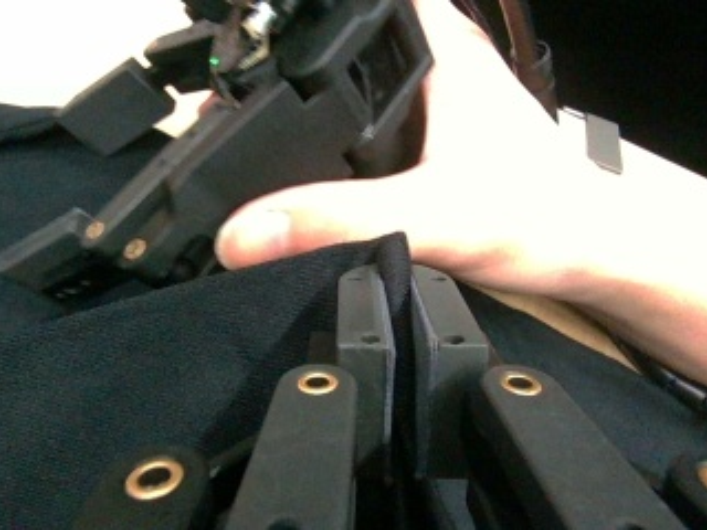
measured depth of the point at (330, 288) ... 0.095m
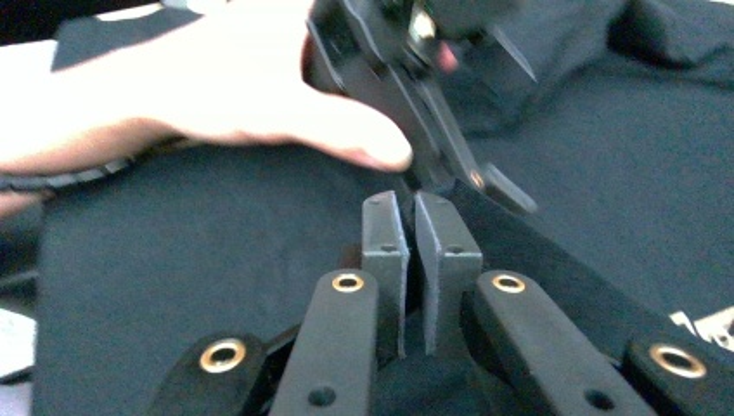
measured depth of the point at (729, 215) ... 0.205m
